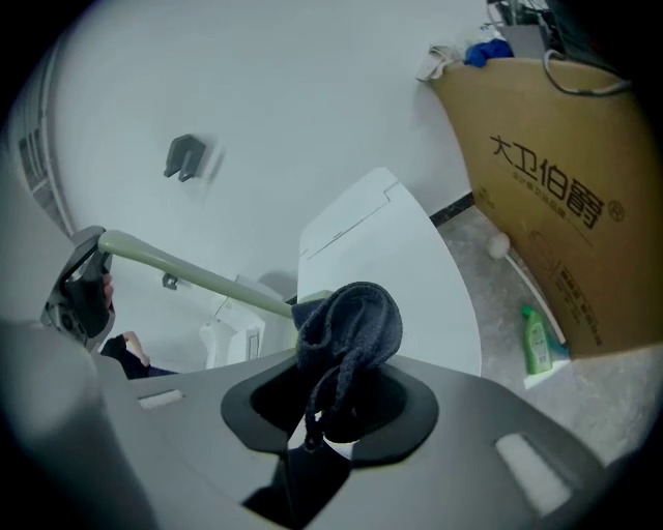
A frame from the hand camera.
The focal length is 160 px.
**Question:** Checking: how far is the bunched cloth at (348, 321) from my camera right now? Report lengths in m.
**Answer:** 0.087 metres

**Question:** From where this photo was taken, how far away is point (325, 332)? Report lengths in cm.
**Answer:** 8.1 centimetres

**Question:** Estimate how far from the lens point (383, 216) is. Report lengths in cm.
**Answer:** 34.1 centimetres

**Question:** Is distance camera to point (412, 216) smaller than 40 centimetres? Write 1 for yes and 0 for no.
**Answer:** 1

